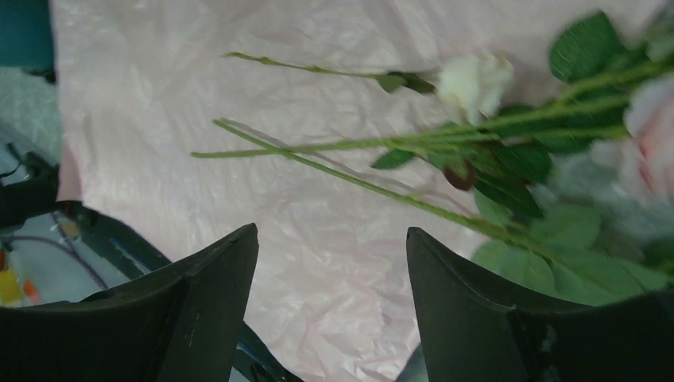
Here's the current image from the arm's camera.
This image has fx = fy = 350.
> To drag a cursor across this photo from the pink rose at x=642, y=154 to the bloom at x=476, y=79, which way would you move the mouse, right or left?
left
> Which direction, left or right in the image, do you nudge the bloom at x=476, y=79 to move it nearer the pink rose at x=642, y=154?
right
